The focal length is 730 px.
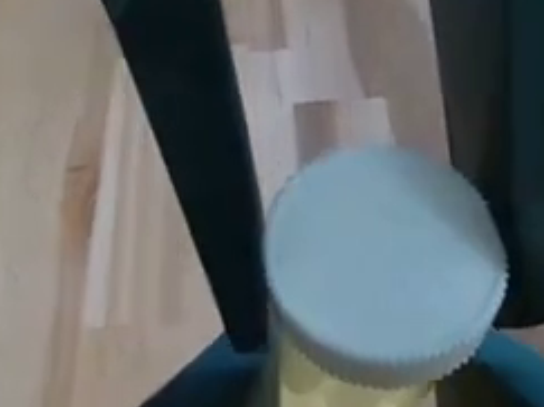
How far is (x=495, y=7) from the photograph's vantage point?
86mm

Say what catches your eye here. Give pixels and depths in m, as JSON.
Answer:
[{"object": "cap", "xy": [386, 260], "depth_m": 0.072}]

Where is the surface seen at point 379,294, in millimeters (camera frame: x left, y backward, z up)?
(-11, -70, -9)

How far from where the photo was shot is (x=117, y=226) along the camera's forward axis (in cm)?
30.9

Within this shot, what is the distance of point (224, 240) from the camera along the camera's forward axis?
0.091m

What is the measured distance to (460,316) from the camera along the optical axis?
0.069m

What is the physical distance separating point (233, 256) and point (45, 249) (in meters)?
0.230

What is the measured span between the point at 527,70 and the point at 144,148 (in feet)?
0.873

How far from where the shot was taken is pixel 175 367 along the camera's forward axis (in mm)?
267

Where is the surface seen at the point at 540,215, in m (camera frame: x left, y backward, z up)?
(-0.033, -0.089, -0.002)

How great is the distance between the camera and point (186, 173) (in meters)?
0.088

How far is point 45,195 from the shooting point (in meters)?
0.322

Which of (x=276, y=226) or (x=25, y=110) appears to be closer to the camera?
(x=276, y=226)

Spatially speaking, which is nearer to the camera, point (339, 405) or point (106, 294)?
point (339, 405)

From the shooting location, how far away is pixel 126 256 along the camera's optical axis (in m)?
0.299

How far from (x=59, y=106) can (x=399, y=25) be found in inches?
7.02

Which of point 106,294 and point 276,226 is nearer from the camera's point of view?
point 276,226

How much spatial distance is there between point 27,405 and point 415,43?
0.816 feet
